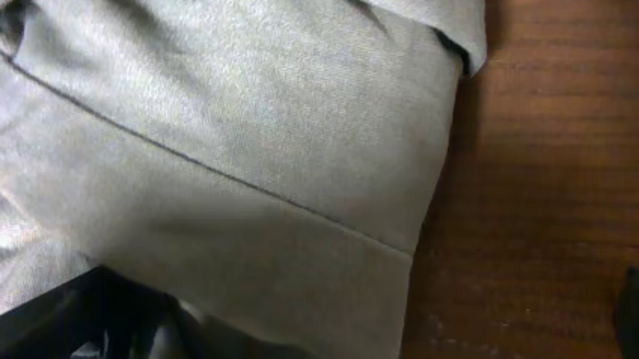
**Left or right: where is the cloth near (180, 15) relative to the jaws? Return JSON.**
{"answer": "left"}

**Approach-axis distance from fingertips to the cloth, please. (Unit: meters) Return JSON.**
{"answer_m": 0.026}

